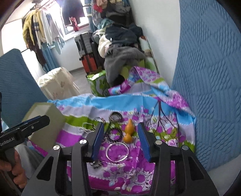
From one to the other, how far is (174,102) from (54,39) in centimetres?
168.0

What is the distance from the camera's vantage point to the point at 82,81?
5.393 ft

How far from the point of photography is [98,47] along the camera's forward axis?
3.584 feet

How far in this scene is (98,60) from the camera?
137.5cm

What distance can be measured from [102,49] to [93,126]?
100.0 centimetres

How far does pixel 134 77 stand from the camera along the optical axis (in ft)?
1.911

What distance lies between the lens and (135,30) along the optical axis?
2.475ft

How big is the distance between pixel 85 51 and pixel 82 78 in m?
0.581

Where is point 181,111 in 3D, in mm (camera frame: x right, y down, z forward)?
(200, 34, 249)

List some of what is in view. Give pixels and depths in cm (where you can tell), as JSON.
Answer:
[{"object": "orange gourd pendant", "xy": [128, 132], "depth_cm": 26.3}, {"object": "open pale green box", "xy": [53, 127], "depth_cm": 28.0}, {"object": "silver ring bangle", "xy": [117, 151]}]

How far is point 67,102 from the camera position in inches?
17.99

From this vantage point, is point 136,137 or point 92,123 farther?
point 92,123

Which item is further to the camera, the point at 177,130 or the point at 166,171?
the point at 177,130

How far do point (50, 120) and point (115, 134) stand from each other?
0.248 metres

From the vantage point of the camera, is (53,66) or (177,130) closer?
(177,130)

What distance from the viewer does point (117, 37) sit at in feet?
2.507

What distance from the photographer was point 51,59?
5.649 ft

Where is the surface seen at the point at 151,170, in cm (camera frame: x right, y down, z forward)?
(8.2, 18.0, 17.8)
